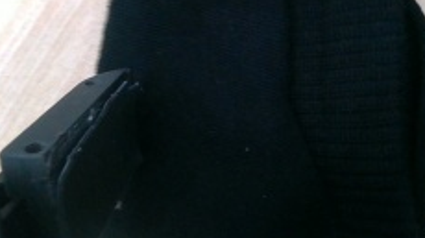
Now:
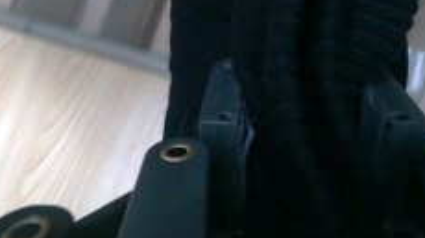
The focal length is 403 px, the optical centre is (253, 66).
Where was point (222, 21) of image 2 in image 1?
moved
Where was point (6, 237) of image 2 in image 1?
on the gripper
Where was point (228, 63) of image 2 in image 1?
moved
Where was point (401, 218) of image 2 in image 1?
on the gripper
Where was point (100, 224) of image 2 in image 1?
on the gripper
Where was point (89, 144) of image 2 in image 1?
out of view
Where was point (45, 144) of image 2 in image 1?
out of view
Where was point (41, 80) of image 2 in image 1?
out of view
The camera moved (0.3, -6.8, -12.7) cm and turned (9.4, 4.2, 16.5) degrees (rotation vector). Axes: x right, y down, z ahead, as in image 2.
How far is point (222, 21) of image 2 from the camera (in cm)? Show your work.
Same point in image 1: it moved, so can't triangulate
Depth by eye ≈ 11.0 cm
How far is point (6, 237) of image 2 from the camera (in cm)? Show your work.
Same point in image 1: it moves with the camera, so can't triangulate
Depth by eye ≈ 5.6 cm
